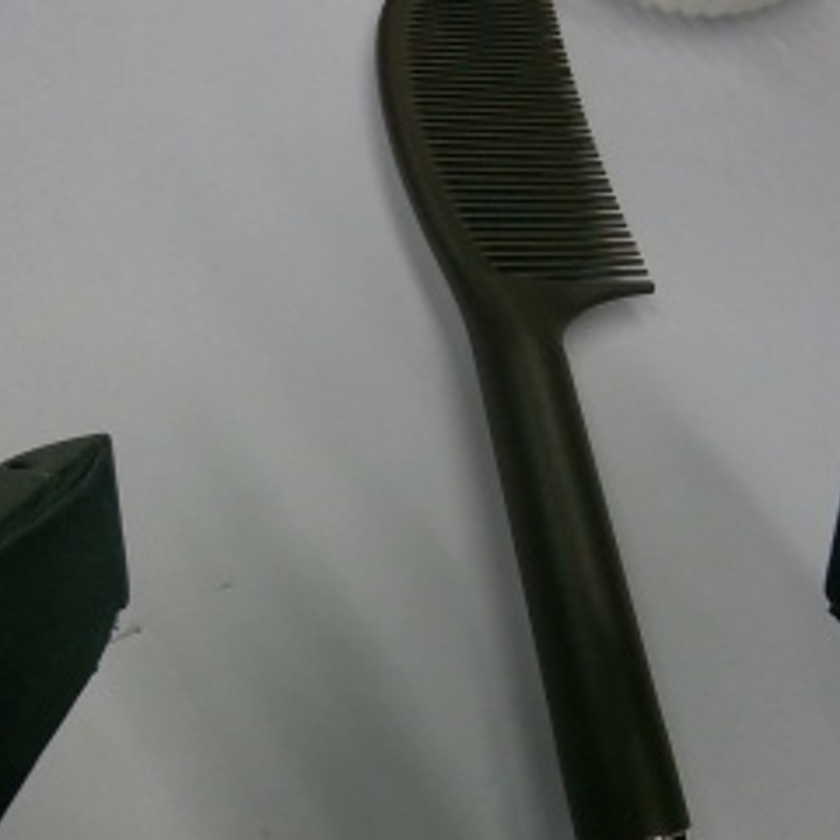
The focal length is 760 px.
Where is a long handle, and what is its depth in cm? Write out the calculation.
Location: (621, 778)
Opposite edges: (525, 597), (620, 573)
Size in the image = sqrt((620 - 525)**2 + (597 - 573)**2) = 98 px
True size ~ 1.8 cm
Depth = focal length * true size / size in the image = 760 * 1.8 / 98 = 14.0 cm
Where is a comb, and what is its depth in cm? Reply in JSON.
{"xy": [481, 110], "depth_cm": 18.5}
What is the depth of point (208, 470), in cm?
14.9
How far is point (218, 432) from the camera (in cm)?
15.1
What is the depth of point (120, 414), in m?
0.150
